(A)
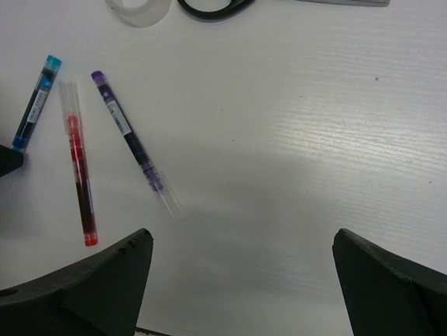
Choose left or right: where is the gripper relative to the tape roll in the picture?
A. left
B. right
B. right
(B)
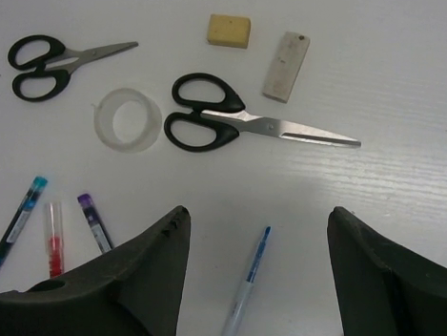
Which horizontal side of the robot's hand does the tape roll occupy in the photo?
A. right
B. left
B. left
